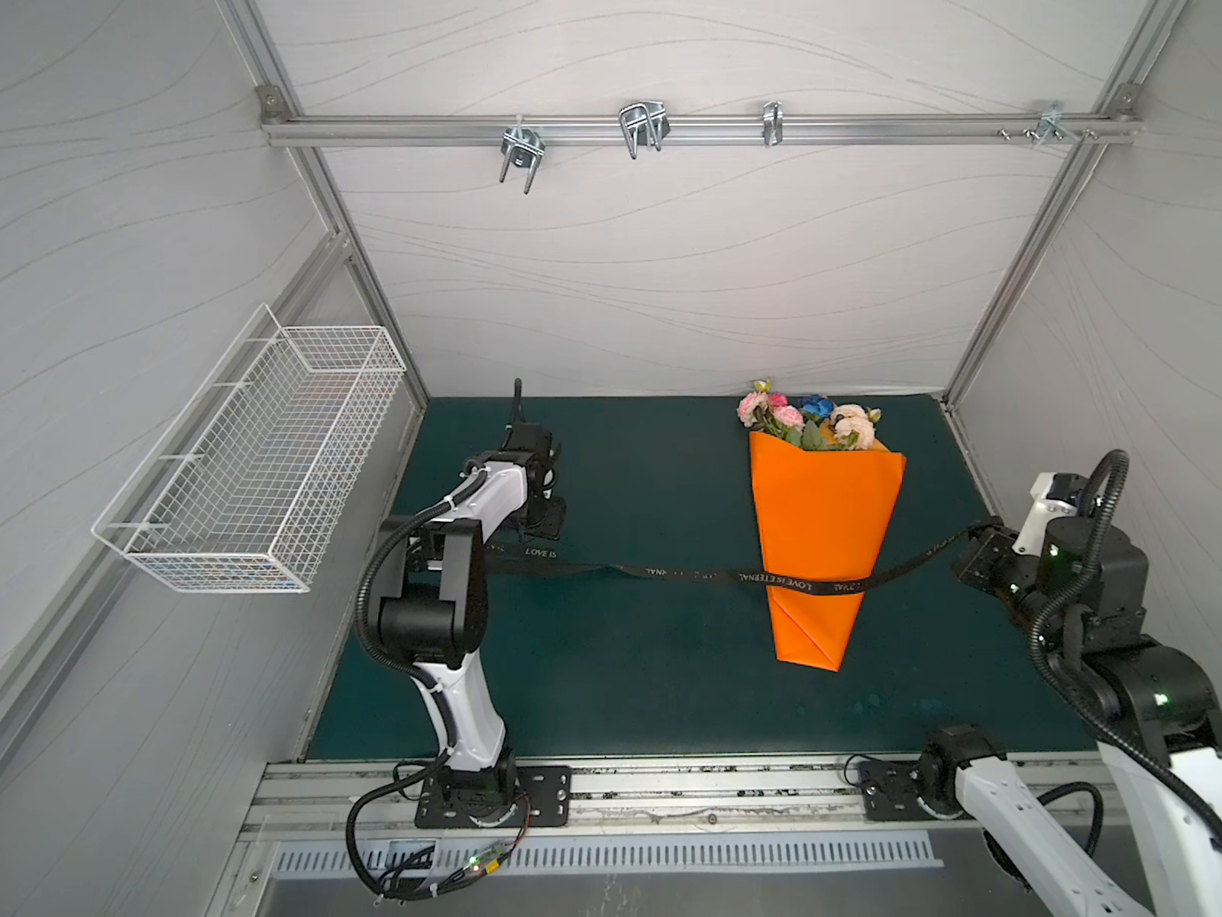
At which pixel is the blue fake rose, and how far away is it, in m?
(822, 406), 1.170 m
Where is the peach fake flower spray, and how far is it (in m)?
(851, 427), 1.122 m
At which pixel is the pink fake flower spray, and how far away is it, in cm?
(751, 408), 116.9 cm
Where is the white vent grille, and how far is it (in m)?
(484, 859), 0.695 m
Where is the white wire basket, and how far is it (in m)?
(251, 487), 0.696 m
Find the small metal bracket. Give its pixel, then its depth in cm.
(772, 126), 79.9 cm
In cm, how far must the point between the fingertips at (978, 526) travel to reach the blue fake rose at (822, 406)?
53.8
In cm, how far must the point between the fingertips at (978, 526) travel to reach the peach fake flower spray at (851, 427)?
47.7
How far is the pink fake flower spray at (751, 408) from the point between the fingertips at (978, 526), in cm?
56.9
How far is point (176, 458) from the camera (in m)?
0.618
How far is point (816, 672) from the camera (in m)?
0.874
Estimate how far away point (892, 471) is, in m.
1.076
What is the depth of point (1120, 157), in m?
0.830
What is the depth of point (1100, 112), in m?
0.819
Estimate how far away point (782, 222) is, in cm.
96.1
